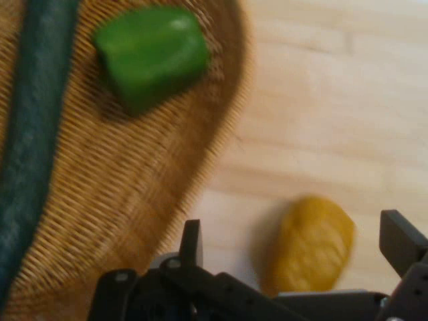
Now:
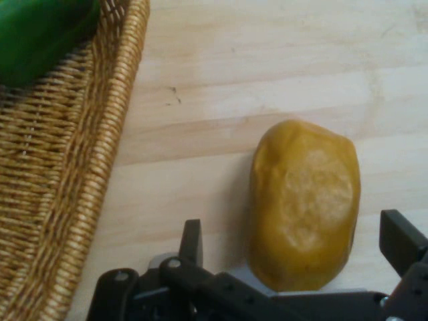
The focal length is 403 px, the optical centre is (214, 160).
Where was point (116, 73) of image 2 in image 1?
[212, 147]
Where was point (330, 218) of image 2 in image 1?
[322, 275]
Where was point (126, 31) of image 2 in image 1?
[225, 120]
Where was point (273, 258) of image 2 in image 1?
[277, 289]
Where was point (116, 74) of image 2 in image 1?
[212, 148]
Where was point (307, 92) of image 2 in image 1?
[335, 168]
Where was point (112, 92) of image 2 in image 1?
[207, 161]
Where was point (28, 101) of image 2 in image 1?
[136, 123]
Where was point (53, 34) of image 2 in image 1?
[170, 90]
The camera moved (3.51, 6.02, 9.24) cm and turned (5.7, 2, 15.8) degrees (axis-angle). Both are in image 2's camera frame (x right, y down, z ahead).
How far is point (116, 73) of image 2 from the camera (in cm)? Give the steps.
In image 1: (212, 147)
Lens distortion: small
Corrected for the turn = (212, 147) rotated by (-5.7, -2, -15.8) degrees = (200, 190)
Shift in y = 190 − 73 = 117 px
Pixels from centre = 190 − 160 = 30 px
Depth = (focal length × move down − pixels from centre × move ahead) ÷ shift = (403 × 6.02 − 30 × 9.24) ÷ 117 = (2426.06 − 277.2) ÷ 117 = 2148.86 ÷ 117 = 18.4 cm
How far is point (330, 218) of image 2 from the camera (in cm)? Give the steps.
In image 1: (322, 275)
Lens distortion: small
Corrected for the turn = (322, 275) rotated by (-5.7, -2, -15.8) degrees = (343, 285)
Shift in y = 285 − 218 = 67 px
Pixels from centre = 285 − 160 = 125 px
Depth = (focal length × move down − pixels from centre × move ahead) ÷ shift = (403 × 6.02 − 125 × 9.24) ÷ 67 = (2426.06 − 1155) ÷ 67 = 1271.06 ÷ 67 = 19.0 cm
